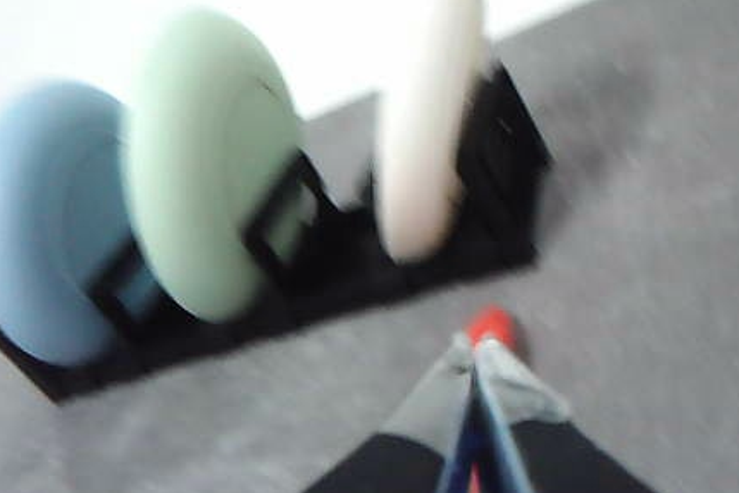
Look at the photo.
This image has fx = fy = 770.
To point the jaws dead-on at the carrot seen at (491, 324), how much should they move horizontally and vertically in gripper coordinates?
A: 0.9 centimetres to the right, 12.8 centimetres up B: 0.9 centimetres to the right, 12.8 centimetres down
B
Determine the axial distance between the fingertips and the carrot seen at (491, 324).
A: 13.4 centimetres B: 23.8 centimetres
B
